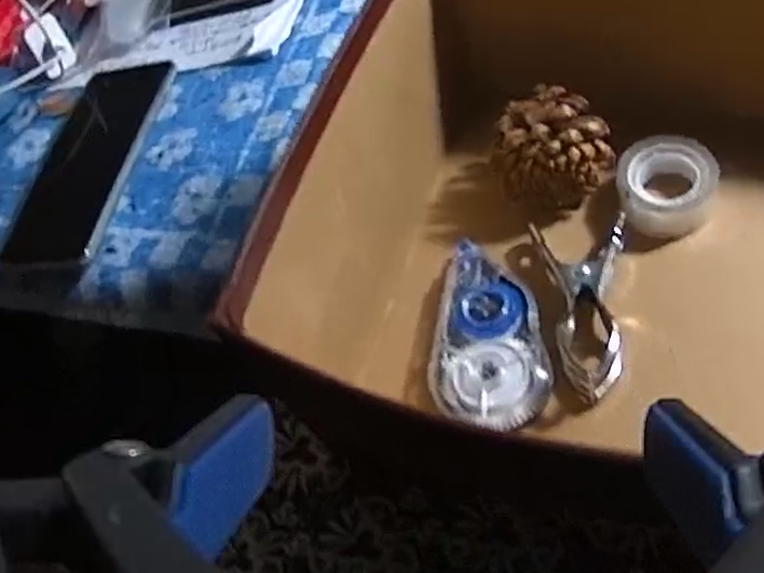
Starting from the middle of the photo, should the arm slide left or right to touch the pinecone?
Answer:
Right.
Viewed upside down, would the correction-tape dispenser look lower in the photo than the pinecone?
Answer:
No.
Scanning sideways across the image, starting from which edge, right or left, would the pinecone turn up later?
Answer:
Left.
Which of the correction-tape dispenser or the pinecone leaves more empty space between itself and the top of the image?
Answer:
The correction-tape dispenser.
